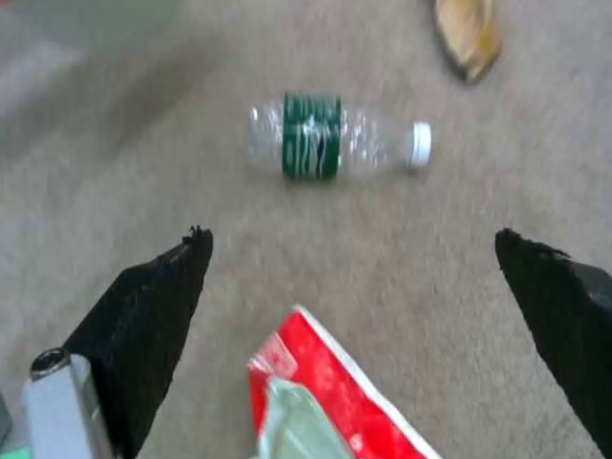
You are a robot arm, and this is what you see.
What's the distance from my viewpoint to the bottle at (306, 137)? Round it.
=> 33 centimeters or so.
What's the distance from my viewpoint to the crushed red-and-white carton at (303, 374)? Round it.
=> 25 centimeters or so.
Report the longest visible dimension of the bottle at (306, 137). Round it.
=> Maybe 18 centimeters.
